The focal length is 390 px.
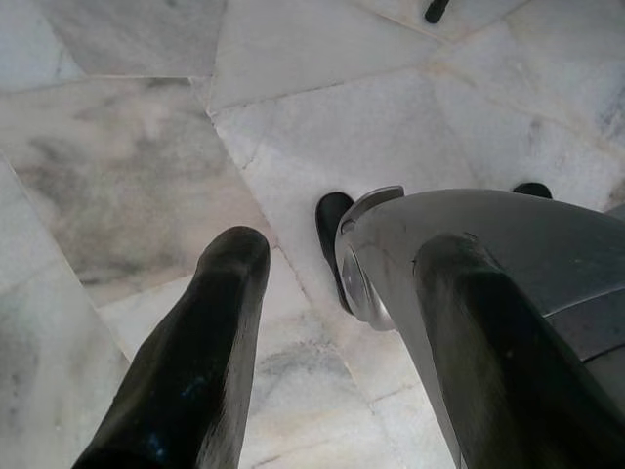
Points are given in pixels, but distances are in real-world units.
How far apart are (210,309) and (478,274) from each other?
0.167ft

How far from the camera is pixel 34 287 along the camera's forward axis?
1.942 ft

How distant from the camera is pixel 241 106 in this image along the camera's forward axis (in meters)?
0.568

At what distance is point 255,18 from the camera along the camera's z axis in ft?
1.815

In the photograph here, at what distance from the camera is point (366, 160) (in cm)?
57.8

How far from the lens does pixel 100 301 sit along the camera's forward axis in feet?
1.952

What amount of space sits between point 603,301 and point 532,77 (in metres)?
0.593

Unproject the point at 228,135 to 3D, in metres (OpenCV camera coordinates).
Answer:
(-0.116, -0.149, 0.572)

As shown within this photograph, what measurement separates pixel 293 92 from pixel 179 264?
0.306 metres

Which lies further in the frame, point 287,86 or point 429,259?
point 287,86

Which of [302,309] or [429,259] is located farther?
[302,309]

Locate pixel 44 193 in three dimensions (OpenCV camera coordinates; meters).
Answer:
(-0.389, -0.065, 0.578)

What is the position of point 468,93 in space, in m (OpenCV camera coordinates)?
(0.237, -0.212, 0.569)

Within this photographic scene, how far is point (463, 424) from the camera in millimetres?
79

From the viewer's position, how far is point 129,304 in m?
0.596

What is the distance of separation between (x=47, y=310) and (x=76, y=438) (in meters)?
0.208

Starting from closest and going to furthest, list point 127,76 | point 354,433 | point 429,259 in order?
1. point 429,259
2. point 127,76
3. point 354,433

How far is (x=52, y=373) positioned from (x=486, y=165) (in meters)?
0.736

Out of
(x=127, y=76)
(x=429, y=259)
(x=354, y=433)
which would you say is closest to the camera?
(x=429, y=259)

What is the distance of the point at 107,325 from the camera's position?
0.599 metres

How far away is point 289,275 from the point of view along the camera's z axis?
1.948 feet

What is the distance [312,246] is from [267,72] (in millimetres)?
262
